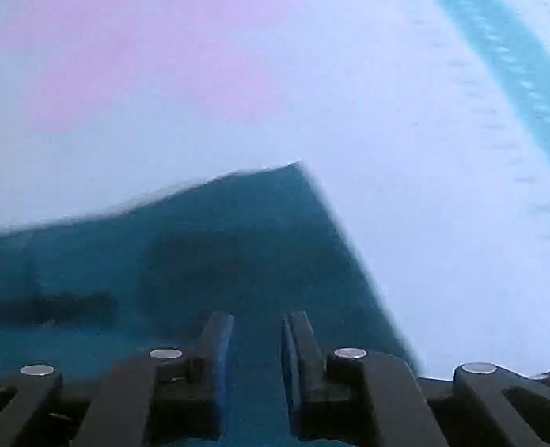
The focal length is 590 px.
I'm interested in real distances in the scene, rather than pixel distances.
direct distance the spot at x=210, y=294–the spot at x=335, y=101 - 20.3 centimetres
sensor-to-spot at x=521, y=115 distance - 46.4 centimetres
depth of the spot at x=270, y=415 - 22.2 centimetres
